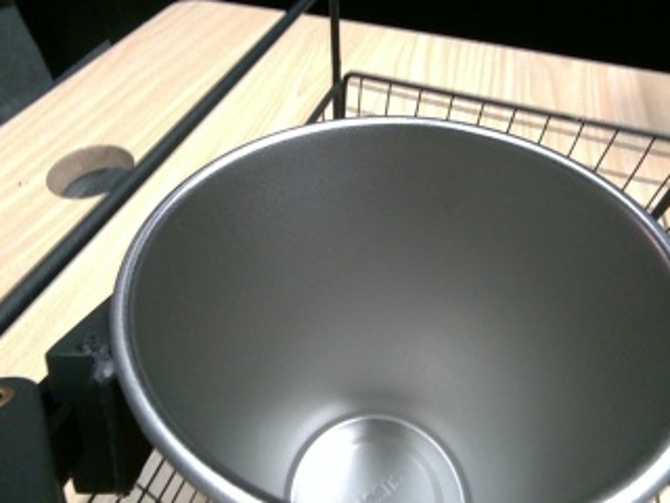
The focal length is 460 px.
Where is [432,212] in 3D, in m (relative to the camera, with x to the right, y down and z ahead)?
(0.021, -0.009, 0.100)

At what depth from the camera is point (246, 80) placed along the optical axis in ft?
1.12

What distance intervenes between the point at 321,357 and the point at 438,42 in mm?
353

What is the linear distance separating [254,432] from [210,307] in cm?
3.2

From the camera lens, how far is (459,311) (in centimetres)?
10.6

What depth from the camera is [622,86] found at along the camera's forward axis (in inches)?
13.58

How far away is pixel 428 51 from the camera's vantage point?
37.6 cm

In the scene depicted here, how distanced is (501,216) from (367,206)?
0.03 m

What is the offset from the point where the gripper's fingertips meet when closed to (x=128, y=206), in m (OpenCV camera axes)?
(-0.126, -0.033, 0.142)

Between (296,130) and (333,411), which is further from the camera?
(333,411)

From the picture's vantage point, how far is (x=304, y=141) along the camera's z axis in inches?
3.63

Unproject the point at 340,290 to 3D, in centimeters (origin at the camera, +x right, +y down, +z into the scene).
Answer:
(0.1, 0.9, 10.9)

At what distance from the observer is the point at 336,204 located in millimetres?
100

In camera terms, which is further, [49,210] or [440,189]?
[49,210]

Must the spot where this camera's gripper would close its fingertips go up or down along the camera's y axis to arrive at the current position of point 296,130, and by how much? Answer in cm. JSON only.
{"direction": "up", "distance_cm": 3.2}

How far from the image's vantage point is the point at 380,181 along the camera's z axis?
9.9 centimetres

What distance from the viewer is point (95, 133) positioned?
0.30 meters

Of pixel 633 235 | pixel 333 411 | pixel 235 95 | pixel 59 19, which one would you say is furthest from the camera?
pixel 59 19

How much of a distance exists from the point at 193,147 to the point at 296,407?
0.729ft

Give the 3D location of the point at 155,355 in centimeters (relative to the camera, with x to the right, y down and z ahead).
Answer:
(-2.6, 1.5, 6.7)

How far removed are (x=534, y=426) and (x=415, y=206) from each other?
2.00 inches

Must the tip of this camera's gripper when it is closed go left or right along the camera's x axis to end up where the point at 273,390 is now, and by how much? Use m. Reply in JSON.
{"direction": "left", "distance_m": 0.025}

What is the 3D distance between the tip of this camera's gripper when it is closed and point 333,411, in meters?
0.04

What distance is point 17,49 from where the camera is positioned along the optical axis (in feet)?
5.71

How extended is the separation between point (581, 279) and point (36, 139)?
0.33 meters

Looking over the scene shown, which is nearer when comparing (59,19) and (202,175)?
(202,175)

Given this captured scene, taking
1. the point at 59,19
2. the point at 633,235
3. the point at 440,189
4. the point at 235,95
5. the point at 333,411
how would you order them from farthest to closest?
1. the point at 59,19
2. the point at 235,95
3. the point at 333,411
4. the point at 440,189
5. the point at 633,235
